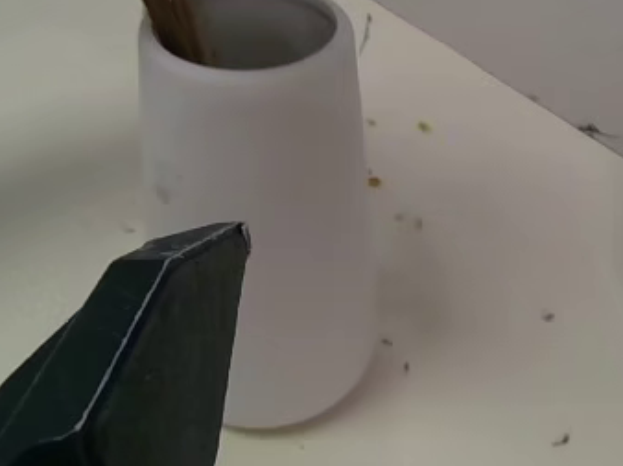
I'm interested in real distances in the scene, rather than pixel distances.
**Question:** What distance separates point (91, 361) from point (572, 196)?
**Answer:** ~34cm

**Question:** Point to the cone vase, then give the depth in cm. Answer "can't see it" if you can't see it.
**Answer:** (262, 210), 20cm

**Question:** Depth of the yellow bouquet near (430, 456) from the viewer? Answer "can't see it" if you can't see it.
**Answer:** can't see it

